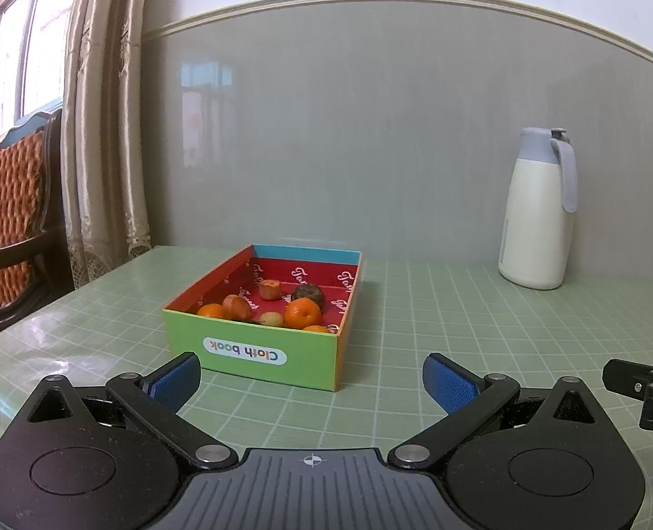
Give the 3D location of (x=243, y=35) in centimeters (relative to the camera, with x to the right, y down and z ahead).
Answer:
(-16.8, -48.4, 57.8)

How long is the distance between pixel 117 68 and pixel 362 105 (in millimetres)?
559

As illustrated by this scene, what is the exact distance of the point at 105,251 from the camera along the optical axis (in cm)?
63.6

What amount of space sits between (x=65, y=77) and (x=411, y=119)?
0.763m

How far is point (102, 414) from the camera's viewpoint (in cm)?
7.6

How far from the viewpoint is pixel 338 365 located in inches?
10.65

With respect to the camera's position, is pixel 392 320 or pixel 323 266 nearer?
pixel 392 320

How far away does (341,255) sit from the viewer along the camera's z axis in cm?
47.3

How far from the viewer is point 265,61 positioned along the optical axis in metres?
0.589

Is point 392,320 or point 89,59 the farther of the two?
point 89,59

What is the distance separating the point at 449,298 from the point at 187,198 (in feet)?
1.911

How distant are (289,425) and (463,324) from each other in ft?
0.838

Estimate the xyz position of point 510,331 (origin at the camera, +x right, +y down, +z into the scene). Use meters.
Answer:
(0.226, 0.080, 0.368)

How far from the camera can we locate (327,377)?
26.8 cm

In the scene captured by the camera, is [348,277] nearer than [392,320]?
No

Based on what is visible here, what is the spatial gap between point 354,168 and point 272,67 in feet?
0.876

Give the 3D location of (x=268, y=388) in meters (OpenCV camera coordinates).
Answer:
(-0.049, 0.106, 0.274)

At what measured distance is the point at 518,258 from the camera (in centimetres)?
49.5

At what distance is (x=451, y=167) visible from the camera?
1.912ft

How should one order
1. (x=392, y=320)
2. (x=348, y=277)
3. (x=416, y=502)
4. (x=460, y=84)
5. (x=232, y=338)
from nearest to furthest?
(x=416, y=502) → (x=232, y=338) → (x=392, y=320) → (x=348, y=277) → (x=460, y=84)

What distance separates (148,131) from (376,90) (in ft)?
1.715

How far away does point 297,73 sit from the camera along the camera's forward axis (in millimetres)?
586

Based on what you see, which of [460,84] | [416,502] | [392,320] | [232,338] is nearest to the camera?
[416,502]
